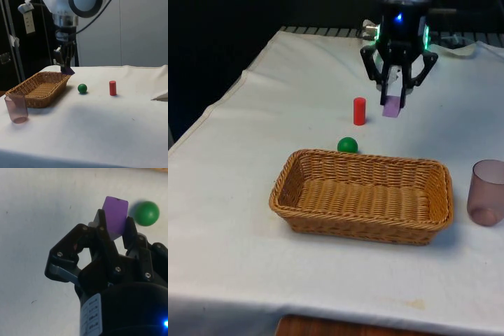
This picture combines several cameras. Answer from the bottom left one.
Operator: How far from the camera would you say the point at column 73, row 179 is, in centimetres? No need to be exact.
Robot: Around 36 centimetres
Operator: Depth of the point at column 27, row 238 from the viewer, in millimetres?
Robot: Around 417 millimetres
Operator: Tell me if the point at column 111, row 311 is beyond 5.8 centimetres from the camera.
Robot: Yes
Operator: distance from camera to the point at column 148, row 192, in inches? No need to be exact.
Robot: Around 15 inches
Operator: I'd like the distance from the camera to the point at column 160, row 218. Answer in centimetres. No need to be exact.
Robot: Around 41 centimetres
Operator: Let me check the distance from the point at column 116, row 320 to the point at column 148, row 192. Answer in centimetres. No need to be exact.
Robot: Around 33 centimetres
